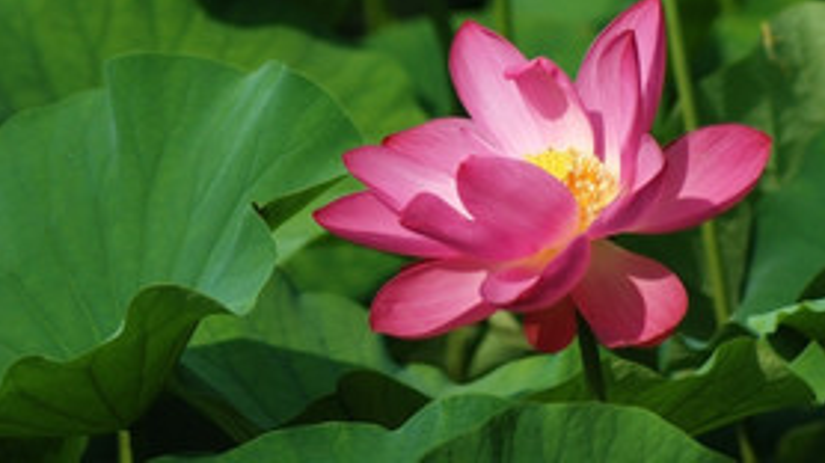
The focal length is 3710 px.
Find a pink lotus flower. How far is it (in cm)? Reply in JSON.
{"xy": [544, 191], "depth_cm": 160.3}
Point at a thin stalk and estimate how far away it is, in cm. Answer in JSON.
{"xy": [684, 75], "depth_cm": 184.0}
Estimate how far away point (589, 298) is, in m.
1.64
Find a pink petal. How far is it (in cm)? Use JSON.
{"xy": [645, 51], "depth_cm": 168.2}
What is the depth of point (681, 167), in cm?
165.2
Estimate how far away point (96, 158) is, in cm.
183.5
